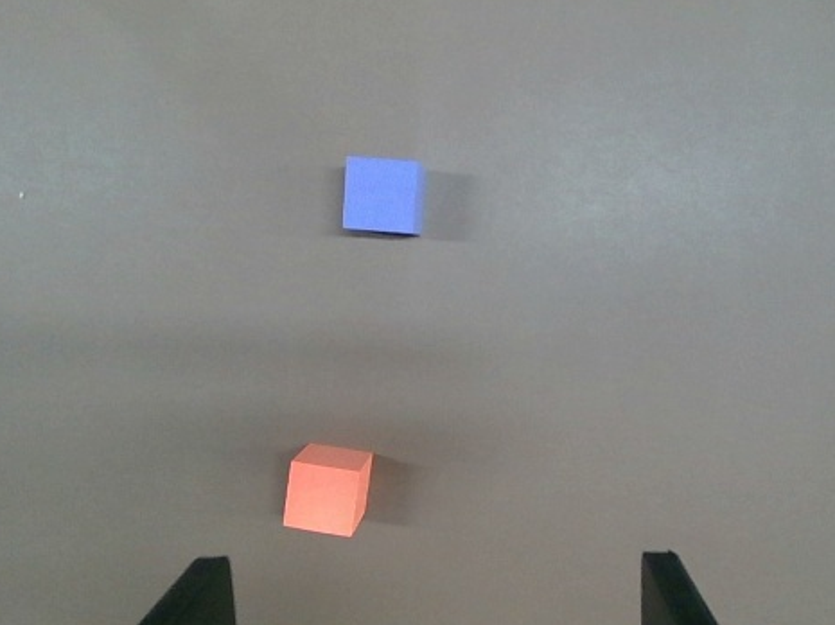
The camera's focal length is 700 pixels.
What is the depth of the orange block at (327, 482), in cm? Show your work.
Real span ~ 7.5 cm
Edge pixels: (321, 531), (333, 447)
Span in pixels = sqrt((333 - 321)**2 + (531 - 447)**2) = 85 px
Distance from the camera = focal length * real span / span in pixels = 700 * 7.5 / 85 = 61.8 cm
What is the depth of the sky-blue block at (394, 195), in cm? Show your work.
Real span ~ 6.5 cm
Edge pixels: (345, 192), (422, 198)
Span in pixels = sqrt((422 - 345)**2 + (198 - 192)**2) = 77 px
Distance from the camera = focal length * real span / span in pixels = 700 * 6.5 / 77 = 59.1 cm
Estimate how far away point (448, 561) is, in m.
0.67
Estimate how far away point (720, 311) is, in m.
0.64
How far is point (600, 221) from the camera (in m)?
0.63
